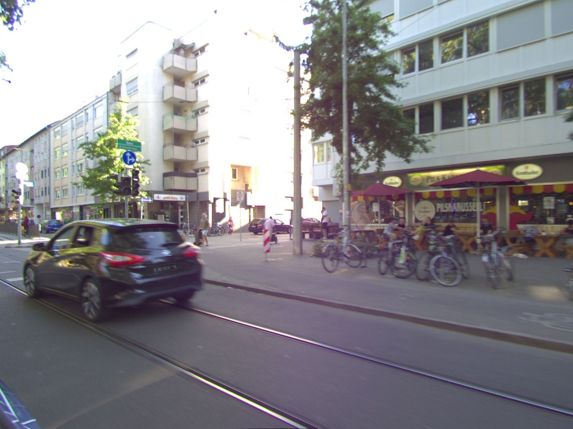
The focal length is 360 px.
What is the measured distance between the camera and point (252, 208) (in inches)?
1413

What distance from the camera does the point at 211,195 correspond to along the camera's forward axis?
3201 centimetres

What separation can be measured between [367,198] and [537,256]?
782 cm

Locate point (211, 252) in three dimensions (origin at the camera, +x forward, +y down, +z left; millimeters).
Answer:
(5346, 549, 1127)

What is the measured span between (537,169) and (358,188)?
6815 mm

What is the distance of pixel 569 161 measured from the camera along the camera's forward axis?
1286cm

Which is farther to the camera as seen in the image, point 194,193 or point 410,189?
point 194,193

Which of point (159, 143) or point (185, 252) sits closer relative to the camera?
point (185, 252)

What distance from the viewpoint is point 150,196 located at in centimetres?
2778

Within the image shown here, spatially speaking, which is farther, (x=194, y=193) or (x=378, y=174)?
(x=194, y=193)

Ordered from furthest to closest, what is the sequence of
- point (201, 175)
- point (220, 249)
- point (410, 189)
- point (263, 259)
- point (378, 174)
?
point (201, 175)
point (410, 189)
point (378, 174)
point (263, 259)
point (220, 249)

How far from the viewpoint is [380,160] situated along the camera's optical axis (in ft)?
54.9

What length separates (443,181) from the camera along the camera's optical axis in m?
13.1

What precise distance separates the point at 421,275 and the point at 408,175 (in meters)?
9.80

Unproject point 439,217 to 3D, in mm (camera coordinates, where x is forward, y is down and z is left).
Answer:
(16906, 160, -7211)

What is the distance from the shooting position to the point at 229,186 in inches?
1312

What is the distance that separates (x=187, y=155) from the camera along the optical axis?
107 feet

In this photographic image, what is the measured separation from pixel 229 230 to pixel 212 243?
26716 mm

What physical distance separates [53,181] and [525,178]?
191 feet

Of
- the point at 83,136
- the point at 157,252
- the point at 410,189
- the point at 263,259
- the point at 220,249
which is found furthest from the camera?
the point at 83,136

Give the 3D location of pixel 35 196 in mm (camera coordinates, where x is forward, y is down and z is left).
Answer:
(60261, -2899, 42670)

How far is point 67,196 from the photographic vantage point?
4845 centimetres

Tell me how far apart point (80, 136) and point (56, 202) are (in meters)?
13.2
